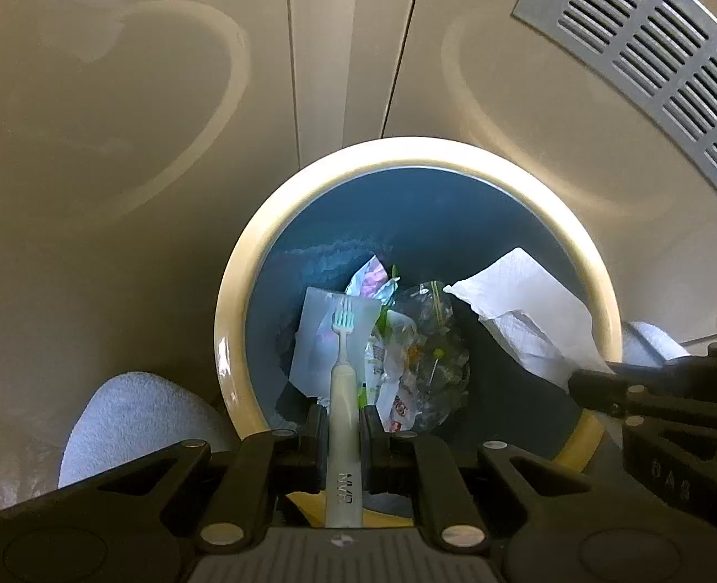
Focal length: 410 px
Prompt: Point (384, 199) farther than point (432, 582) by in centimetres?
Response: 29.1 cm

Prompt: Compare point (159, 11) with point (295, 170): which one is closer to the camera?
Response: point (159, 11)

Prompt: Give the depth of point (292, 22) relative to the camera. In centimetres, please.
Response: 21.7 cm

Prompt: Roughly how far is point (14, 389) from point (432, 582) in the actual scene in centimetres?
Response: 26.4 cm

